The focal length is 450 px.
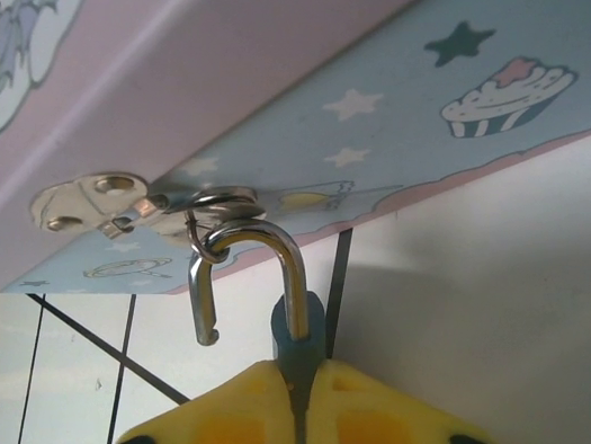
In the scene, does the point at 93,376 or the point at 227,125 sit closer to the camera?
the point at 227,125

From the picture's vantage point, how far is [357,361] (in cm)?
10.3

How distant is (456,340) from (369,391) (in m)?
0.023

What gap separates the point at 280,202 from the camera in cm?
8.3

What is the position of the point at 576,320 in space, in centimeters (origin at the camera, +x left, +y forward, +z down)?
(-4.8, 7.5, 1.7)

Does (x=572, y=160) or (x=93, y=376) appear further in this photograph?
(x=93, y=376)

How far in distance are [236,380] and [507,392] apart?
5.0 cm

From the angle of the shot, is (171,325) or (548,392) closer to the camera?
(548,392)

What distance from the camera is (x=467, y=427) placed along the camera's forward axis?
6.5cm

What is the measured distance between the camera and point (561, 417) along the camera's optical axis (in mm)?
75

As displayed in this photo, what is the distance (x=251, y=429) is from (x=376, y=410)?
2.0 centimetres

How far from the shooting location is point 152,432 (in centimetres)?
6.5

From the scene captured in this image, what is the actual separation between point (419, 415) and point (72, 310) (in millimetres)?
197

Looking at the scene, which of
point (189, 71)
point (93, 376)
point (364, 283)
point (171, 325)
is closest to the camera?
point (189, 71)

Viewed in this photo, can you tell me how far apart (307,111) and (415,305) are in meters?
0.058

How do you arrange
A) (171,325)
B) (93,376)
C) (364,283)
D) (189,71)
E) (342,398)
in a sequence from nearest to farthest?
(189,71) < (342,398) < (364,283) < (171,325) < (93,376)

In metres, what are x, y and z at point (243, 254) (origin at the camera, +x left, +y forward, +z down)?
(0.013, 0.115, 0.008)

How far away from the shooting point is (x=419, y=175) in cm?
8.2

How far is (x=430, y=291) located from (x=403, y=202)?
20mm

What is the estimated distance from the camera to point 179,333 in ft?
0.502

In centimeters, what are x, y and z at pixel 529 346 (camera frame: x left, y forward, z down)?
(-4.2, 8.0, 2.2)

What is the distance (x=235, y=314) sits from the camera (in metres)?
0.134

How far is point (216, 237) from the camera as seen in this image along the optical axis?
3.18 inches
